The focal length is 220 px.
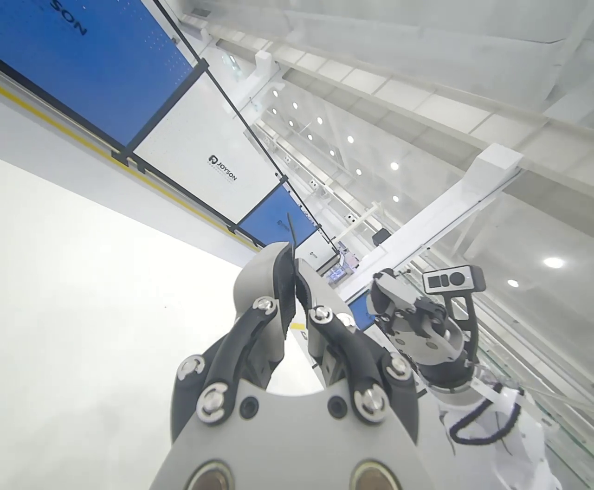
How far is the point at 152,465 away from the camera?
0.197 meters

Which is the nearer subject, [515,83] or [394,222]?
[515,83]

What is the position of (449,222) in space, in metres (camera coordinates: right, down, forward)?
(2.059, -0.487, 2.739)

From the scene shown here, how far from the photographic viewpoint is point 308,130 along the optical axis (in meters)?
5.813

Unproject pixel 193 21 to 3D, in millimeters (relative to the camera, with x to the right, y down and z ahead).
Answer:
(-2710, -6474, 5440)

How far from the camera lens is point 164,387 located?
26.5cm

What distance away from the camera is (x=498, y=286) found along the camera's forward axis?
3837mm

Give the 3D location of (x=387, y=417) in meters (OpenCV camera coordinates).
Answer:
(0.026, 0.043, 0.056)

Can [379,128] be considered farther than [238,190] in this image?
Yes

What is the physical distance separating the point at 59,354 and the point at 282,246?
261mm

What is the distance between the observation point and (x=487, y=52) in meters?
2.161

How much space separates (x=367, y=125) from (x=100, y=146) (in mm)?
4257

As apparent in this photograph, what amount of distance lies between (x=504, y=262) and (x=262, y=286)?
4855 millimetres

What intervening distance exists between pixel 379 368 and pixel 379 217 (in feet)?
18.315

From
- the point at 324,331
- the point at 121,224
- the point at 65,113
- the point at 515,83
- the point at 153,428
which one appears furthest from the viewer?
the point at 515,83

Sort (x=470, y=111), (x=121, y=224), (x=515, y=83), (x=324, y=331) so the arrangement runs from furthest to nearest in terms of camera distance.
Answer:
(x=470, y=111) > (x=515, y=83) > (x=121, y=224) > (x=324, y=331)

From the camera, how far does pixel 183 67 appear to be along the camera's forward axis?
5.046ft

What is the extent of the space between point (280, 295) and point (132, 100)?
7.390 feet

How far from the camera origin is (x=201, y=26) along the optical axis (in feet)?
17.970

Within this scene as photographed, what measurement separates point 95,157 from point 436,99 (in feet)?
13.367

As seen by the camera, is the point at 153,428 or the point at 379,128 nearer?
the point at 153,428

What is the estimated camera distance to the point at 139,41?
4.491 feet

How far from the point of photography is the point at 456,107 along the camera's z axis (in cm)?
274.2
